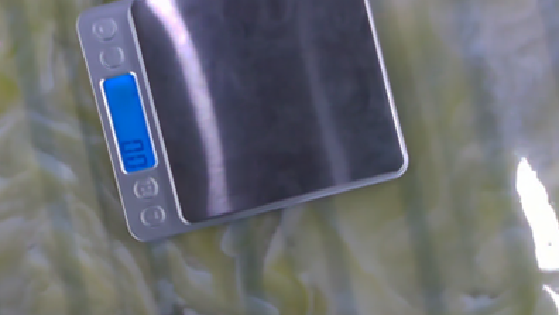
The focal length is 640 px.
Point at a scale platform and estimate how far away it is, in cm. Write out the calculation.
Position in the image: (236, 64)
Edges: (104, 128), (382, 58)
Size in pixels = sqrt((382 - 104)^2 + (128 - 58)^2) = 287 px
Physical size: about 12.6 cm
Depth = focal length * physical size / size in pixels = 640 * 12.6 / 287 = 28.1 cm
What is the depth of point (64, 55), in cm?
29.3
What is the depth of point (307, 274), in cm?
29.3
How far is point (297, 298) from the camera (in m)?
0.293
